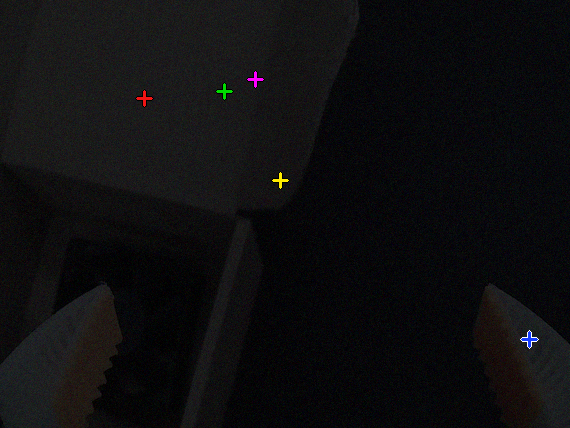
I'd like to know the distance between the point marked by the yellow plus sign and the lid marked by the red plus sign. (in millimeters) 90
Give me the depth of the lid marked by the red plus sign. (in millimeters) 243
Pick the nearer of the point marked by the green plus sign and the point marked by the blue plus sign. point marked by the blue plus sign
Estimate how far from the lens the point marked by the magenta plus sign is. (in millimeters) 237
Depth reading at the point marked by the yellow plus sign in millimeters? 221
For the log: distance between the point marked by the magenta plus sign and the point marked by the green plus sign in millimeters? 17
